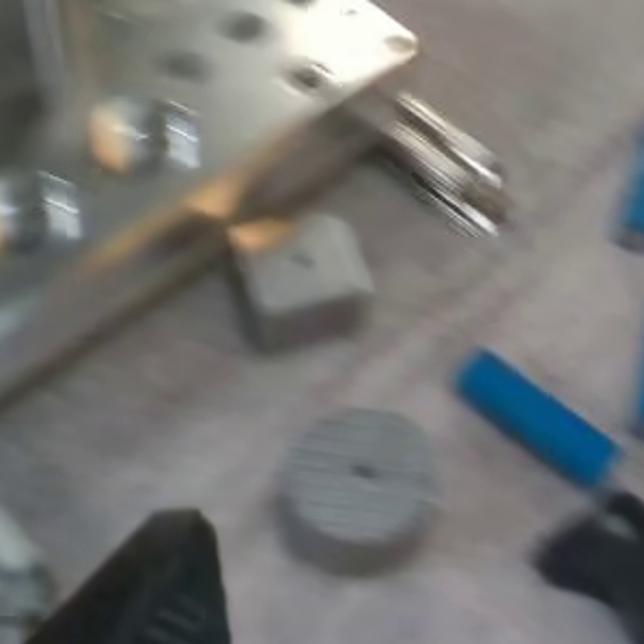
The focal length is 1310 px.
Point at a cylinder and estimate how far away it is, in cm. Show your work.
Position in the image: (537, 416)
Opposite edges: (463, 366), (608, 473)
Span in pixels = √((608 - 463)² + (473 - 366)²) = 180 px
Actual span ≈ 6.3 cm
Depth = focal length · actual span / span in pixels = 1310 · 6.3 / 180 = 45.9 cm
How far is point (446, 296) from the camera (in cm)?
50.0
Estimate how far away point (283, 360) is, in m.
0.476
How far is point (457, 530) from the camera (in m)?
0.439
